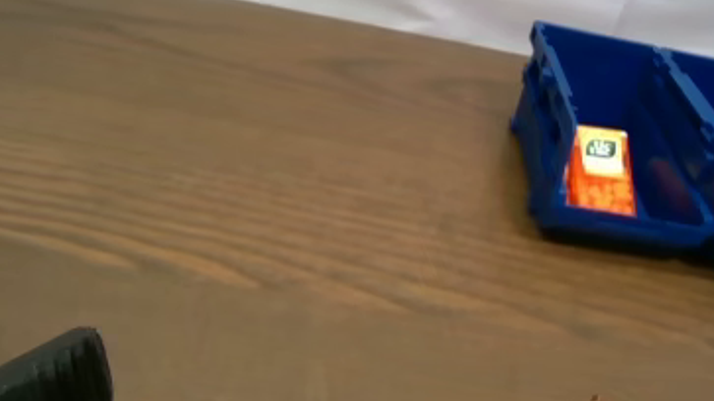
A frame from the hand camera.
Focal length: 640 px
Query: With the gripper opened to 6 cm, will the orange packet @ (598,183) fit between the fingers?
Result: yes
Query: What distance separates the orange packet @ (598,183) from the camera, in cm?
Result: 38.5 cm
